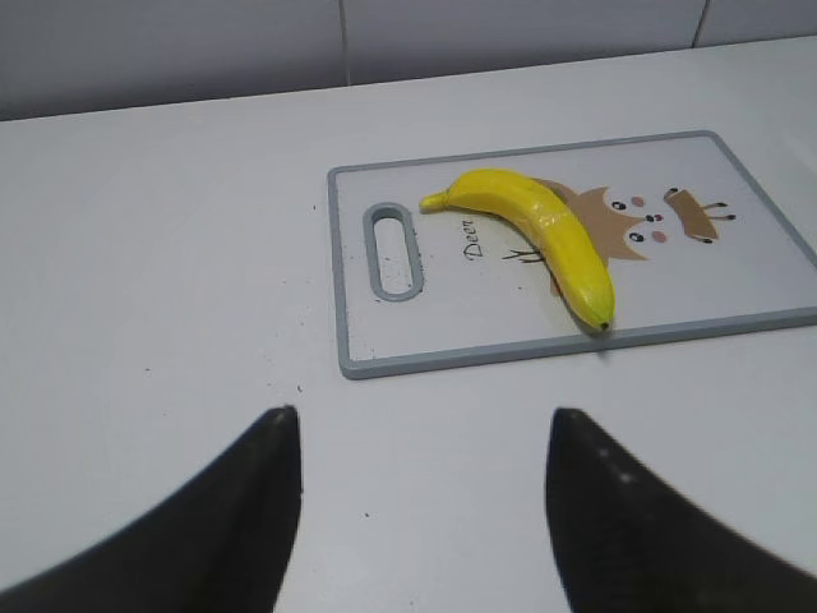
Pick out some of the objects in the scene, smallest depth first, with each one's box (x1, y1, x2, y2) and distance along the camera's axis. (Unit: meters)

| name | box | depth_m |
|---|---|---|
| yellow banana | [420, 169, 615, 329] | 0.420 |
| white cutting board | [329, 132, 817, 378] | 0.481 |

